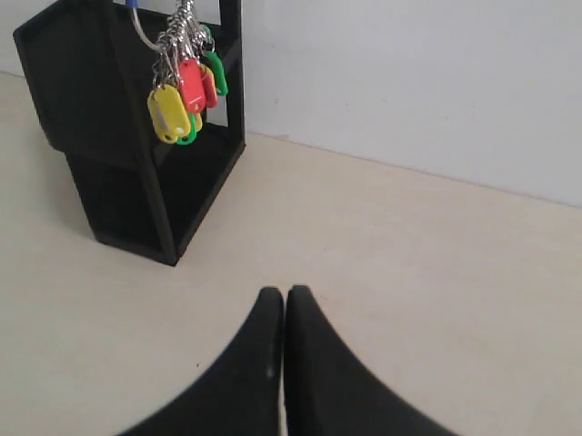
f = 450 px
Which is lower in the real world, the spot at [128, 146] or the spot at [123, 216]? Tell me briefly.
It's the spot at [123, 216].

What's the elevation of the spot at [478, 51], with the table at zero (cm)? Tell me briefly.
It's 20.2 cm up.

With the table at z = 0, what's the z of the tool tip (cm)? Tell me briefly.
The drop is 34.0 cm.

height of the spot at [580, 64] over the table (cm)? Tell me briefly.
Its height is 20.7 cm.

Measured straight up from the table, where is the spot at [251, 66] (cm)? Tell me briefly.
It's 12.6 cm up.

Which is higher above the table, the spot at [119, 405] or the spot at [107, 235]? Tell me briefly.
The spot at [107, 235] is higher.

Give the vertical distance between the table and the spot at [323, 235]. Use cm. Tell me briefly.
It's 0.0 cm up.

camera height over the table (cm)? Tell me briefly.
It's 45.1 cm up.

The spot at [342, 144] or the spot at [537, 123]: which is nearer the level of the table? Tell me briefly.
It's the spot at [342, 144].

